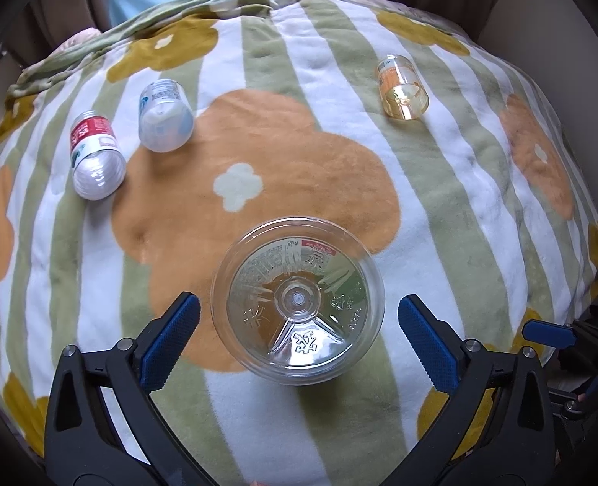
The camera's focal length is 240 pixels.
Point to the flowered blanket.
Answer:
(414, 177)
